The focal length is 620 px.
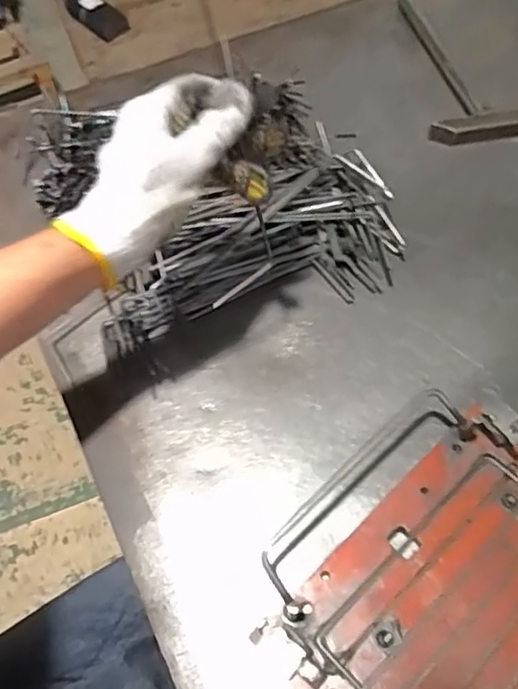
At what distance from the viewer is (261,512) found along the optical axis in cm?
44.7

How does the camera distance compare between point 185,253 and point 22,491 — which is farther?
point 22,491

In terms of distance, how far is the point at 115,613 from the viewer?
1.757 feet

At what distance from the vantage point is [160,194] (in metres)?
0.365

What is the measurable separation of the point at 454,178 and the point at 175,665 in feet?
1.643

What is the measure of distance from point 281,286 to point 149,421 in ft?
0.547

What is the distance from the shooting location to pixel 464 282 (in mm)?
548

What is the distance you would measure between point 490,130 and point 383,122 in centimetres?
10.7

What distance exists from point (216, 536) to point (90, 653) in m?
0.171

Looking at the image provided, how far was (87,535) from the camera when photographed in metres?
1.146

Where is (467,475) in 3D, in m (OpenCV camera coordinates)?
(0.150, 0.095, 0.441)

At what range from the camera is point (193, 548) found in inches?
17.32

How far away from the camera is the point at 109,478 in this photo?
47.6 centimetres

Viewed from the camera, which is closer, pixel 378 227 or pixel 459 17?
pixel 378 227

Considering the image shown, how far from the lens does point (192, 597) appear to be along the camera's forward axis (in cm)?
42.2

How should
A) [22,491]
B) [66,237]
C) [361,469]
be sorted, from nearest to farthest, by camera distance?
[66,237], [361,469], [22,491]

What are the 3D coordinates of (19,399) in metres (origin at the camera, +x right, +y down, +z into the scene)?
(-0.511, 0.117, 1.301)

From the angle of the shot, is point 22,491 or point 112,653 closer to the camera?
point 112,653

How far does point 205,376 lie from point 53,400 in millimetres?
883

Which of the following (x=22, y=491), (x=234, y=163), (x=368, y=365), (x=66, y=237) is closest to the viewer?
(x=66, y=237)

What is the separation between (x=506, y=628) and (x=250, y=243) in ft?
1.159

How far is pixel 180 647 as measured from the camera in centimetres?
40.7

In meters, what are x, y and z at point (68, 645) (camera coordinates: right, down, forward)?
(-0.161, 0.253, 0.505)
